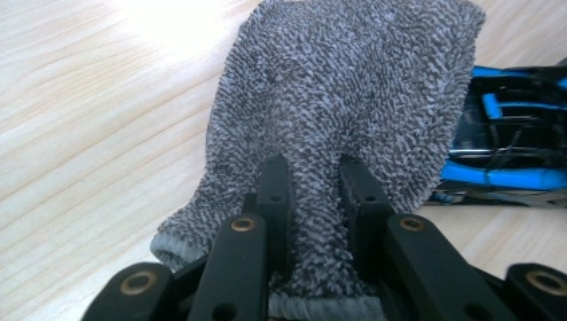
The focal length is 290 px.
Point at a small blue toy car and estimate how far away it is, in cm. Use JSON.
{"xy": [504, 169], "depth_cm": 11.5}
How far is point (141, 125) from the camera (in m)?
0.138
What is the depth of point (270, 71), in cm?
11.2
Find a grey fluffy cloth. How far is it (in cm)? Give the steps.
Pixel: (345, 79)
Opposite edges: (217, 96), (435, 185)
Size in the image = sqrt((435 - 217)^2 + (185 - 96)^2) = 235 px
Actual size: about 8.7 cm
Distance from the camera = focal length * actual size / size in the image = 290 * 8.7 / 235 = 10.7 cm
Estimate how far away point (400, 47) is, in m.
0.106
